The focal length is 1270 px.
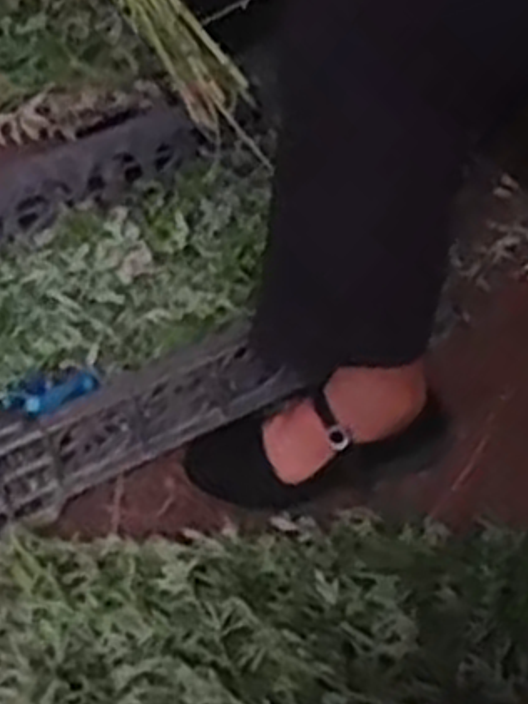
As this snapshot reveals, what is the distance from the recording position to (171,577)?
911 mm

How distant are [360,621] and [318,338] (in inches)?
8.18

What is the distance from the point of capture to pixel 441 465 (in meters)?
1.00

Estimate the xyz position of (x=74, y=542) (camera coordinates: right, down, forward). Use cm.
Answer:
(-14.5, 14.6, 99.8)

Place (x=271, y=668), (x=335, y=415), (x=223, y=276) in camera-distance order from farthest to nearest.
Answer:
(x=223, y=276) → (x=335, y=415) → (x=271, y=668)

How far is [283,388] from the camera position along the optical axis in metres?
1.04

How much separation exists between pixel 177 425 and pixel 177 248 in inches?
6.16

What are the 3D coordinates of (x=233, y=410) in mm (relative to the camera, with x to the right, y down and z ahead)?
(-25, 47, 1046)

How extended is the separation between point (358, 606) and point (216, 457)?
6.97 inches

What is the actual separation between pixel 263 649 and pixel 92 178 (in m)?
0.47

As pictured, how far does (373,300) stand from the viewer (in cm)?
92.8

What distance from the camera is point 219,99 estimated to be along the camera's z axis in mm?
841

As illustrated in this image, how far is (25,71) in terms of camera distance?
4.243ft

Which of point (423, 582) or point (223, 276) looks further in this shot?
point (223, 276)

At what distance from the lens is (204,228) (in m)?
1.09

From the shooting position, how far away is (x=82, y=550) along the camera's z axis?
0.99 m

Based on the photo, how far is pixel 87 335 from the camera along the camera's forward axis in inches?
42.00

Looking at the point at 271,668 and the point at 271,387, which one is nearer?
the point at 271,668

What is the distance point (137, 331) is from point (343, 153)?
0.28 m

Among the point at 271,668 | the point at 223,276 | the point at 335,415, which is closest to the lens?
the point at 271,668

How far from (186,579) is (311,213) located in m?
0.27

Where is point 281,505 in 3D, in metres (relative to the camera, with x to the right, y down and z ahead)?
(0.014, 0.121, 1.014)
